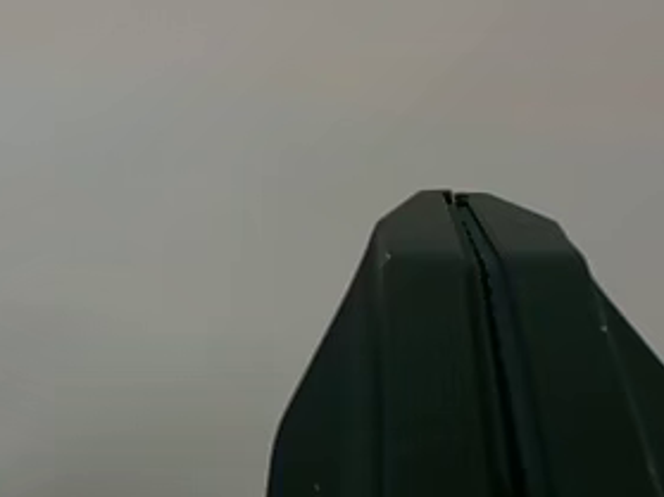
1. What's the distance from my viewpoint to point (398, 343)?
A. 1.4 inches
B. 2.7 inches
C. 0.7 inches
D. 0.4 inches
B
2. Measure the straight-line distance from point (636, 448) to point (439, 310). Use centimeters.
1.6 centimeters.
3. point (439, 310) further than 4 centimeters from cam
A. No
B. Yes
B
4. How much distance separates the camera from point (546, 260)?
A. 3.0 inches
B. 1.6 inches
A
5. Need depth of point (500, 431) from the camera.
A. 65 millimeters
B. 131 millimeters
A
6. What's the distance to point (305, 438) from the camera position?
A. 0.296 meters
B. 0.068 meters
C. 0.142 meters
B
